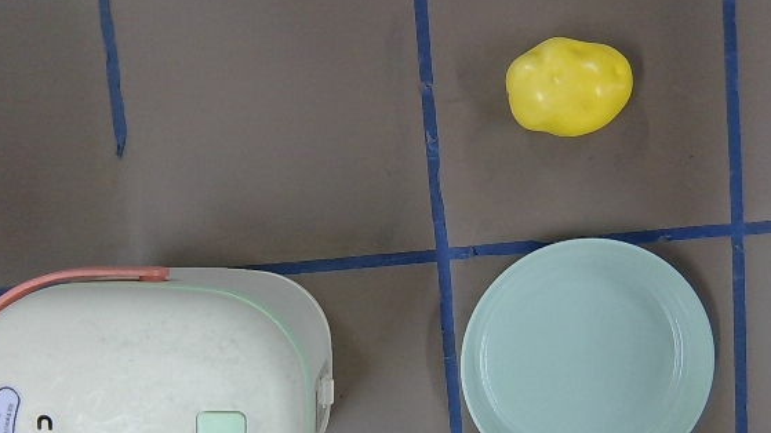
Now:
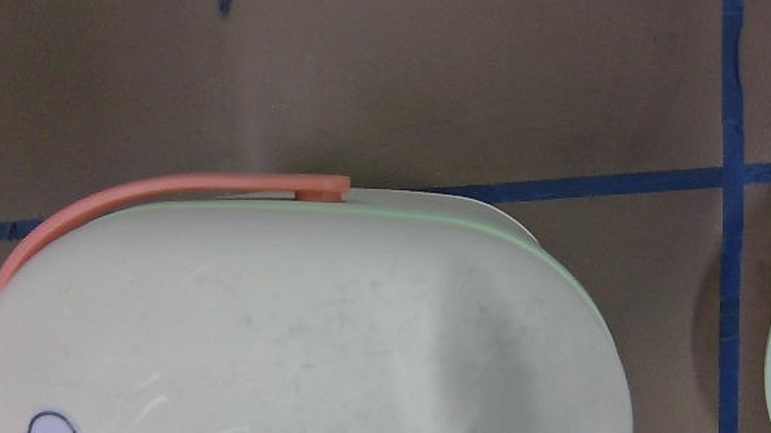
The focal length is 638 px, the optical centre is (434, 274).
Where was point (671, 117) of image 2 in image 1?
[401, 220]
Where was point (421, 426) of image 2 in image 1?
[185, 387]
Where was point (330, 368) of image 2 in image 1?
[142, 361]
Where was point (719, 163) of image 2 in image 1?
[433, 247]
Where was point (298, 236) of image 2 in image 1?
[129, 300]
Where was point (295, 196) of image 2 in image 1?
[139, 278]
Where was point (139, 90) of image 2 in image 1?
[65, 205]
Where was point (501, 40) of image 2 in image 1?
[295, 174]
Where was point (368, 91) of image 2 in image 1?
[214, 205]
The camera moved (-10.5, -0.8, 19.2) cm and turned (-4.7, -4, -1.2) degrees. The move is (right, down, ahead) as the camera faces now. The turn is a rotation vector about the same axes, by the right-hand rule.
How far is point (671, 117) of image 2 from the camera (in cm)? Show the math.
In image 1: (401, 220)
Lens distortion: small
With the camera's turn undone = (401, 220) rotated by (4.7, 4, 1.2) degrees = (447, 167)
Shift in x = 447 - 671 = -224 px
Pixels from centre = 447 - 434 = 13 px
Depth = (focal length * move right - pixels from centre * move ahead) / shift = (638 * (-10.5) - 13 * 19.2) / (-224) = (-6699 - 249.6) / (-224) = -6948.6 / (-224) = 31.0 cm
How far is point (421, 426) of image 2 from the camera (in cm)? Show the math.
In image 1: (185, 387)
Lens distortion: small
With the camera's turn undone = (185, 387) rotated by (4.7, 4, 1.2) degrees = (236, 327)
Shift in x = 236 - 421 = -185 px
Pixels from centre = 236 - 434 = -198 px
Depth = (focal length * move right - pixels from centre * move ahead) / shift = (638 * (-10.5) - (-198) * 19.2) / (-185) = (-6699 - (-3801.6)) / (-185) = -2897.4 / (-185) = 15.7 cm
